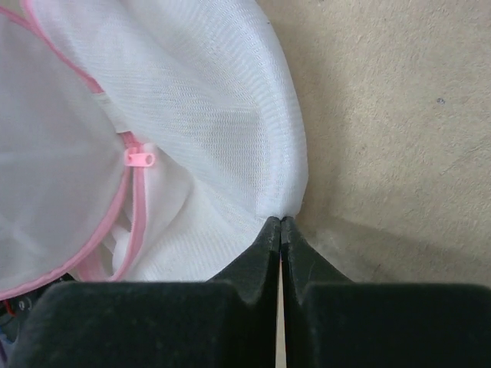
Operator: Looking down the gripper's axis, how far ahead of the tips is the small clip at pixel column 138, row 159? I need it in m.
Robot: 0.047
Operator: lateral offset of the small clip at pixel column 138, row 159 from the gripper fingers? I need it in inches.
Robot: left 3.1
